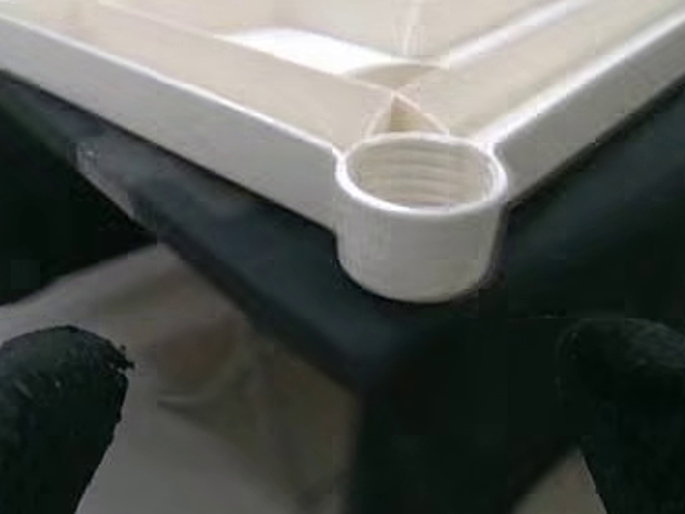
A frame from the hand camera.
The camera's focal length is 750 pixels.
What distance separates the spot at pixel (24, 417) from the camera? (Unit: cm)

7.3

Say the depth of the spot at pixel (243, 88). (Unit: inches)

13.5

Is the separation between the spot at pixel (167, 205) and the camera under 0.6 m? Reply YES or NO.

YES.

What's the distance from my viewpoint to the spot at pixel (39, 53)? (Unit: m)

0.422

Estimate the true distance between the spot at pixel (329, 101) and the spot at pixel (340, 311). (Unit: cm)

9.5

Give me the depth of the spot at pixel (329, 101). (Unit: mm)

315

